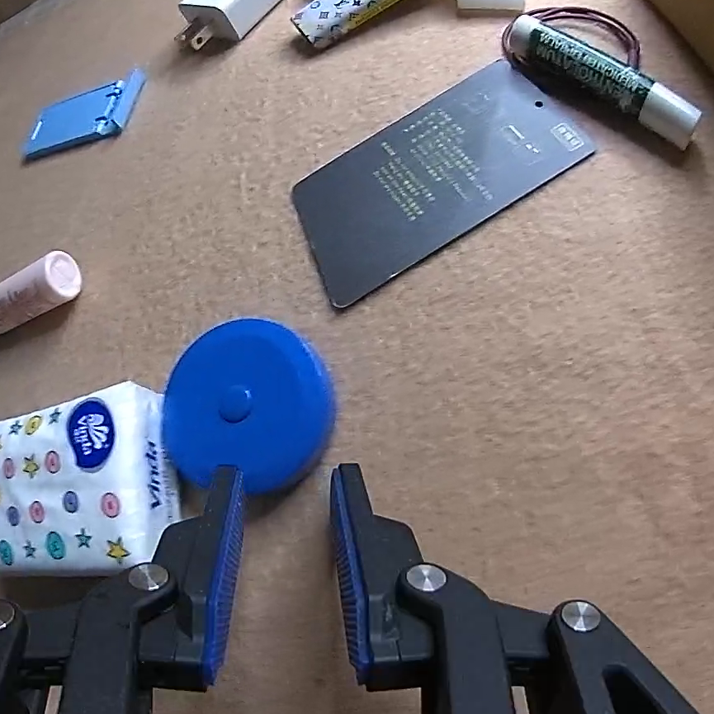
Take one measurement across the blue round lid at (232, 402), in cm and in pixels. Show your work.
Physical size: about 4.5 cm
Edges: (165, 393), (334, 417)
Size in the image = sqrt((334 - 165)^2 + (417 - 393)^2) = 171 px
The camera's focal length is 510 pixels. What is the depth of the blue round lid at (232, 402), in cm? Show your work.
Distance from the camera = focal length * physical size / size in the image = 510 * 4.5 / 171 = 13.4 cm
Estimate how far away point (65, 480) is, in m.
0.130
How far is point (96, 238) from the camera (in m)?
0.197
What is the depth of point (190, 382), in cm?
13.1
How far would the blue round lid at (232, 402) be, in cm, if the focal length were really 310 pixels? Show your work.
Distance from the camera = focal length * physical size / size in the image = 310 * 4.5 / 171 = 8.2 cm
